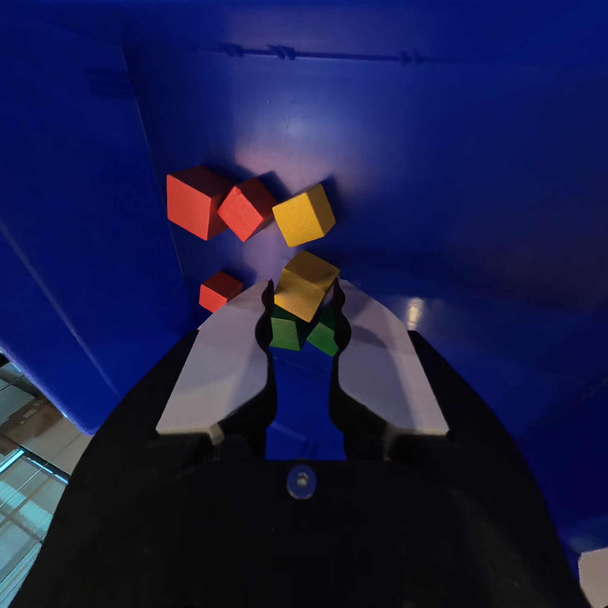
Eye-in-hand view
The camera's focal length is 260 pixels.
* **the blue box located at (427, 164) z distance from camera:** 0.103 m
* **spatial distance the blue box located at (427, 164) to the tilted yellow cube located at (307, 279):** 0.070 m
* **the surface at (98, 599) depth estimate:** 0.036 m
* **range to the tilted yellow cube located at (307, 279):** 0.129 m
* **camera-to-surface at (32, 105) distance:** 0.100 m
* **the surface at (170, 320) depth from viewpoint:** 0.202 m
